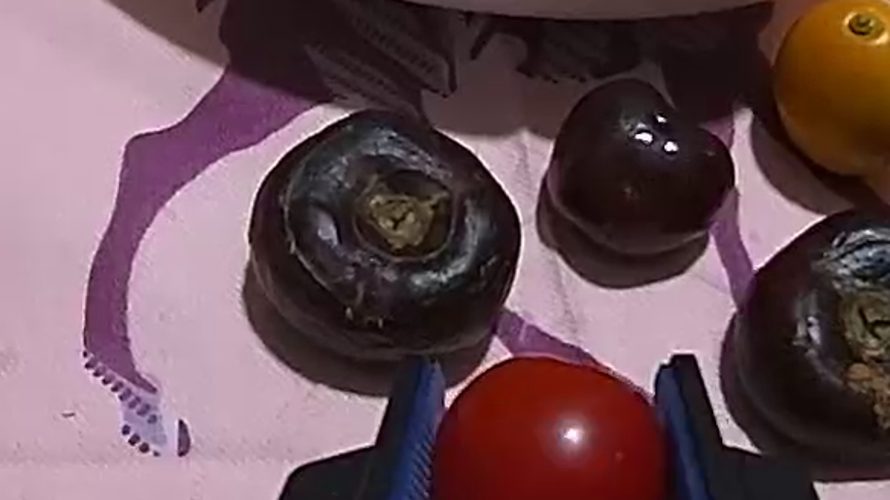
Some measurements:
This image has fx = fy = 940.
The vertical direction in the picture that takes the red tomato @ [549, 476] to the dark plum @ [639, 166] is up.
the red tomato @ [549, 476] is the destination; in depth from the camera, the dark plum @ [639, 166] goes closer
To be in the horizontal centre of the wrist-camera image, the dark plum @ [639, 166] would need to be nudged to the left.
